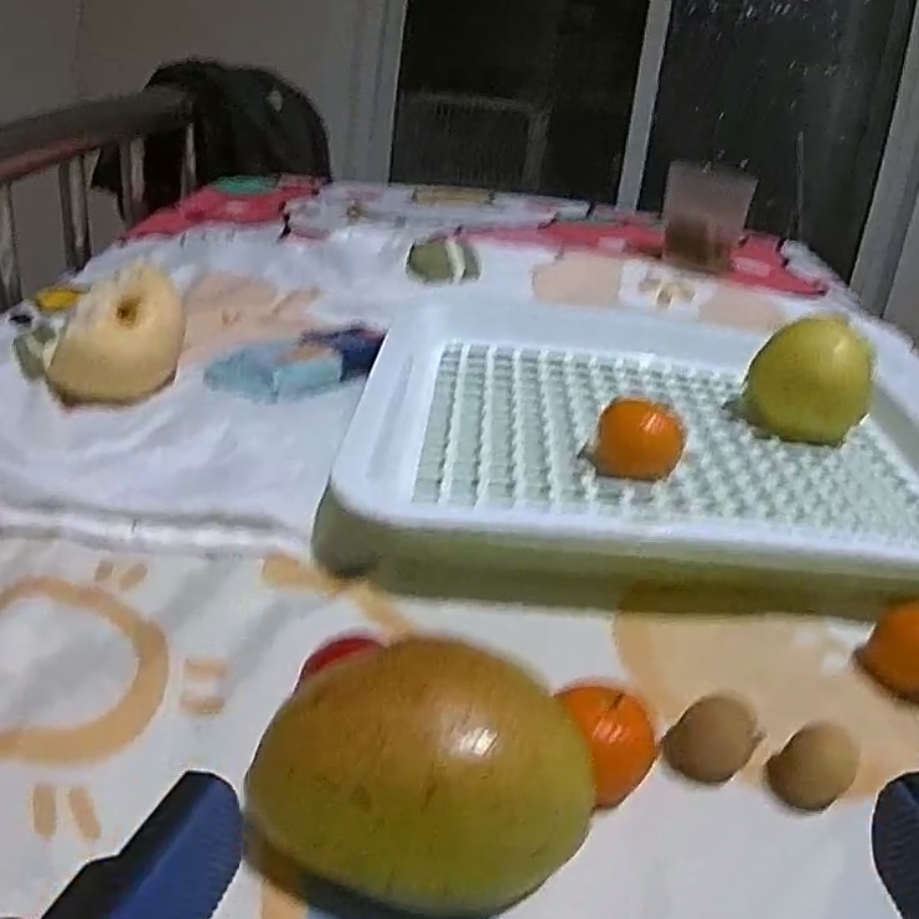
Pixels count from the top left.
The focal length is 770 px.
In the horizontal range covered by the cut pale fruit seen at column 117, row 332 and the mango, is the cut pale fruit seen at column 117, row 332 at the left or right end?
(A) left
(B) right
A
For someone looking through this camera's viewfinder, is the cut pale fruit seen at column 117, row 332 on their left or right?
(A) right
(B) left
B
With y measured upward from the image's bottom edge, which of the mango or the cut pale fruit seen at column 117, row 332 comes first when sorting by y descending?
(A) the cut pale fruit
(B) the mango
A
Reading the photo row by row from the bottom, which of the mango or the cut pale fruit seen at column 117, row 332 would you reach first?
(A) the cut pale fruit
(B) the mango
B
